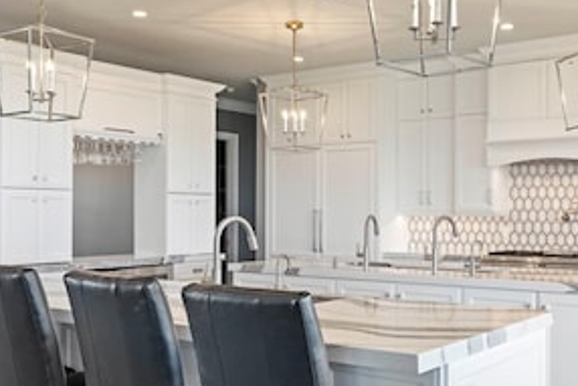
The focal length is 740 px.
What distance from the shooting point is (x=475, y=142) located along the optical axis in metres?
6.87

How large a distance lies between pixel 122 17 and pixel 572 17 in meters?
3.45

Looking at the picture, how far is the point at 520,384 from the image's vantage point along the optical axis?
252 cm

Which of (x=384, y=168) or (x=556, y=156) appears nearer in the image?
(x=556, y=156)

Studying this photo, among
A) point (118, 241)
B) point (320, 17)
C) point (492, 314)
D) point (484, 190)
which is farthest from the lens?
point (118, 241)

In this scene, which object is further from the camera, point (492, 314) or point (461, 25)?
point (461, 25)

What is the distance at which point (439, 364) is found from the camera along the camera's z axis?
1977 mm

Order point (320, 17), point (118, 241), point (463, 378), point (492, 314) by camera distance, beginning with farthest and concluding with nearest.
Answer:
point (118, 241), point (320, 17), point (492, 314), point (463, 378)

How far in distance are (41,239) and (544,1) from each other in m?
4.30

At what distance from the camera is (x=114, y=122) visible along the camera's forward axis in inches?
267

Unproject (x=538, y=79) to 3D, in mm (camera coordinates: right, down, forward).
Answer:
(2197, -993, 6339)

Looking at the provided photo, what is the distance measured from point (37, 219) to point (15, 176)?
384 mm

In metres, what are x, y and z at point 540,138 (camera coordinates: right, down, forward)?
(2.19, -0.47, 6.26)

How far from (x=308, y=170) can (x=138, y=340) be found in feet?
19.4

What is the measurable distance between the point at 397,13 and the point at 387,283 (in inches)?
85.3

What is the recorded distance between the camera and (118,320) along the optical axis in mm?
2137

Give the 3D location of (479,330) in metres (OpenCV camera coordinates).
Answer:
(0.59, 0.43, 2.23)

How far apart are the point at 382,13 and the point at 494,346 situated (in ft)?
12.5

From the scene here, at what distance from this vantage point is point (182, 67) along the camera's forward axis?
771 cm

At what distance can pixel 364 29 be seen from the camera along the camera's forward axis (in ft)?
20.1

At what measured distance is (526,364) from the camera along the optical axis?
255 cm

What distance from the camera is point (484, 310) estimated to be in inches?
107

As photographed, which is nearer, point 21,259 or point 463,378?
point 463,378
